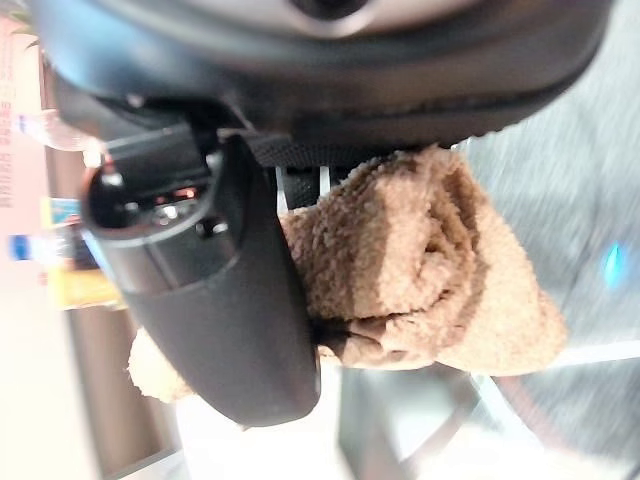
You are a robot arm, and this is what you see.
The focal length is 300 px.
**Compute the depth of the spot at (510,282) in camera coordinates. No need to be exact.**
The camera sees the spot at (510,282) at a depth of 0.10 m.

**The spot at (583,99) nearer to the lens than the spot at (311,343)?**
no

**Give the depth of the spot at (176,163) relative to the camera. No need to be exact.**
In this image, the depth of the spot at (176,163) is roughly 0.06 m.

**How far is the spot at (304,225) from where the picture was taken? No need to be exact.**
From the lens, the spot at (304,225) is about 0.09 m away.

